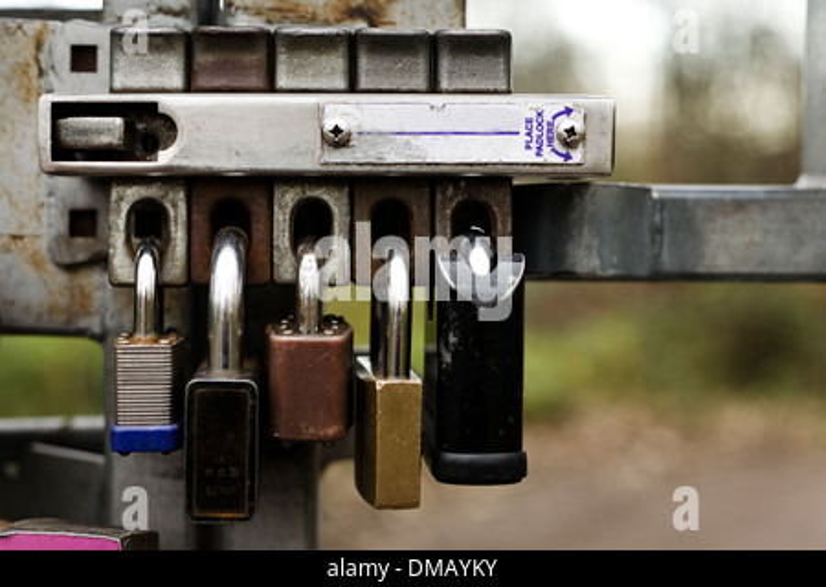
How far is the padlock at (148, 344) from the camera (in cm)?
66.5
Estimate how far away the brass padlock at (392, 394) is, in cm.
66.3
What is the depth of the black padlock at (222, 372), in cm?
64.5
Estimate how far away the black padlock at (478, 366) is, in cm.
69.1
